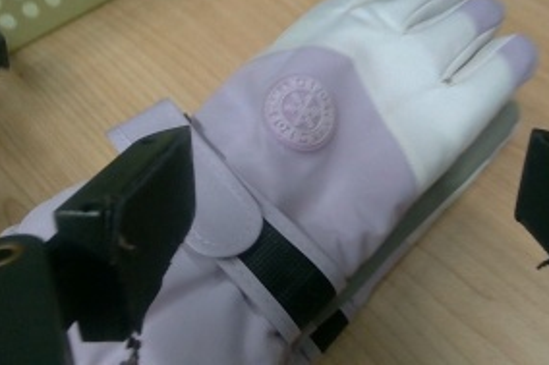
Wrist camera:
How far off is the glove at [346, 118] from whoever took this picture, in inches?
6.4 in.
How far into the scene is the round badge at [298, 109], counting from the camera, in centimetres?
15.6 cm.
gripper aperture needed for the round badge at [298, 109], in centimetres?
2.7 cm.
